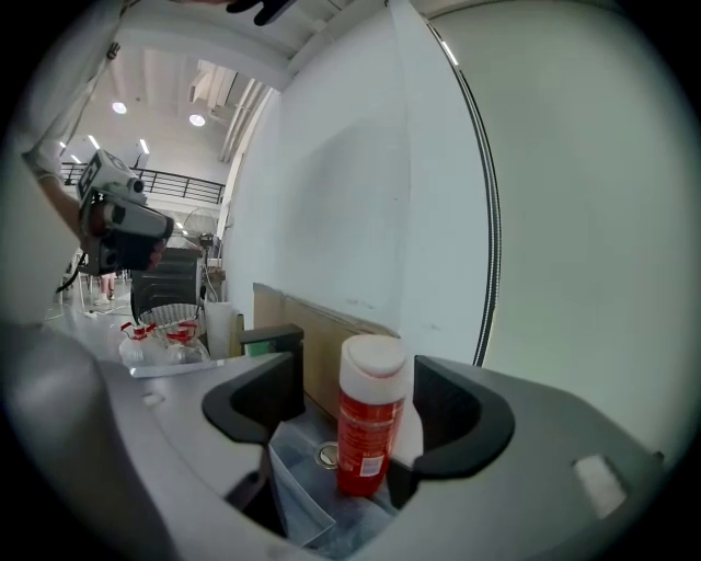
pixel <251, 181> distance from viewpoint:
106.4 centimeters
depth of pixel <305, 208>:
43.2 centimeters
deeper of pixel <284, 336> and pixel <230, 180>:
Pixel <230, 180>
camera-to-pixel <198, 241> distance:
151.6 centimeters
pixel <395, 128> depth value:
24.5 centimeters
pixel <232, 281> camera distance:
118.9 centimeters
